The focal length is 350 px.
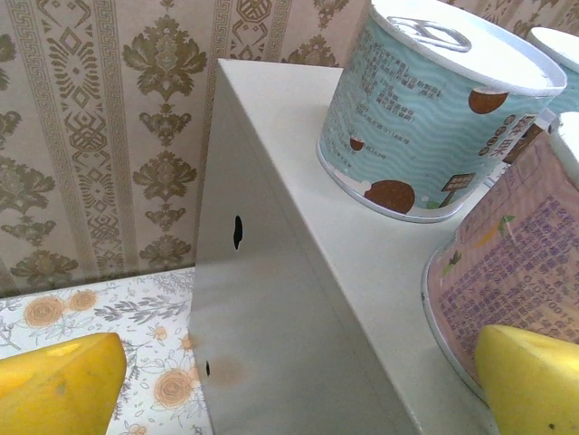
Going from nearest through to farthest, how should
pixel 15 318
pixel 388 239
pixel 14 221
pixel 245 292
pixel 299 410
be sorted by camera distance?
1. pixel 388 239
2. pixel 299 410
3. pixel 245 292
4. pixel 14 221
5. pixel 15 318

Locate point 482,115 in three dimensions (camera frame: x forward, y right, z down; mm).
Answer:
(110, 60, -32)

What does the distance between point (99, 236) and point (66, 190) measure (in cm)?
8.1

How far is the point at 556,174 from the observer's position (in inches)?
3.05

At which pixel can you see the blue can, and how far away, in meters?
(434, 109), 0.113 meters

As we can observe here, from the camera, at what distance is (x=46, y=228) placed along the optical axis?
0.387 metres

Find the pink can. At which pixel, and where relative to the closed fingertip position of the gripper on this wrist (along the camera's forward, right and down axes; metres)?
(516, 290), offset (-0.007, 0.053, -0.016)

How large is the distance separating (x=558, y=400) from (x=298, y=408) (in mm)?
116

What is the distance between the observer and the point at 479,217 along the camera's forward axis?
10.2cm

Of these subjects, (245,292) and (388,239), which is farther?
(245,292)

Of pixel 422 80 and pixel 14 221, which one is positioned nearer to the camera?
pixel 422 80

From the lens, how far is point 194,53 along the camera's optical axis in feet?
1.009

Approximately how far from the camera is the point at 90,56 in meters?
0.279

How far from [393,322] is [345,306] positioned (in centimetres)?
1.6

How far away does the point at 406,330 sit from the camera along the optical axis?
0.363 feet

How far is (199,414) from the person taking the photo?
1.268 ft

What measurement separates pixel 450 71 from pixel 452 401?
9.6 centimetres

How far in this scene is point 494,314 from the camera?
0.093m

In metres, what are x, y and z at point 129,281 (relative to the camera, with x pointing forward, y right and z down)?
(0.470, -0.218, 0.085)
